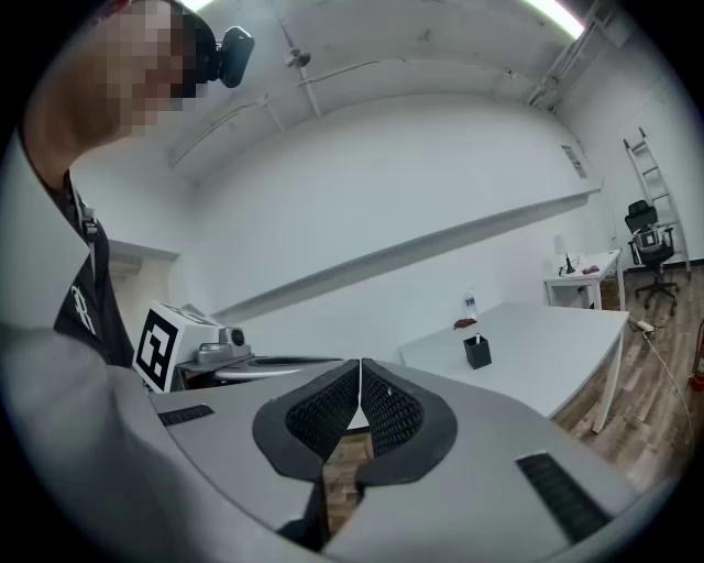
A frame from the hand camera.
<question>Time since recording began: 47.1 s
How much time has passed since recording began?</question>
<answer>47.1 s</answer>
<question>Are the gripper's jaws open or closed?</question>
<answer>Closed or nearly closed</answer>
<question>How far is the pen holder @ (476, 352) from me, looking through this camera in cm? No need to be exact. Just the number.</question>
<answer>54</answer>
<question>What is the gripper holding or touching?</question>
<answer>The gripper is not holding anything.</answer>
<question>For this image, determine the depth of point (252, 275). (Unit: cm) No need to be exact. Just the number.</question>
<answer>106</answer>
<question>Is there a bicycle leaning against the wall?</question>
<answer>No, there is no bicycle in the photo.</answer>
